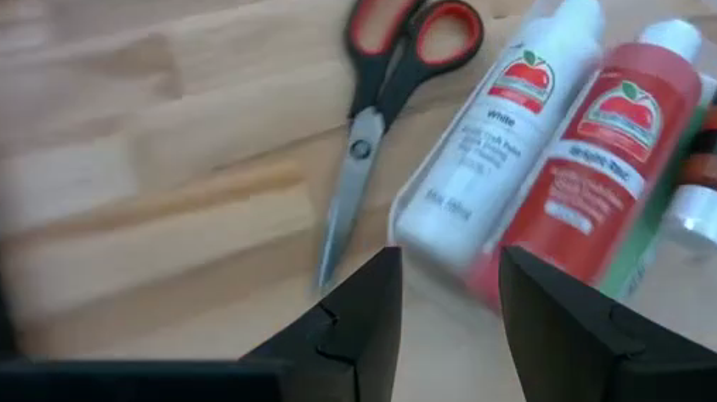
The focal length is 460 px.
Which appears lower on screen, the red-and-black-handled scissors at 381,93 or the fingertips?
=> the fingertips
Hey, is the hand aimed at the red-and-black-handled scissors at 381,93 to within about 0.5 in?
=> no
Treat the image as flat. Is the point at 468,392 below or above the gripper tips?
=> below
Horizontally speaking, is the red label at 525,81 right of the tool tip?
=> yes
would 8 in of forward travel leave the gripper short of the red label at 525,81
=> no
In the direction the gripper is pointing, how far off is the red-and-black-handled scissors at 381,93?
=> approximately 6.5 in
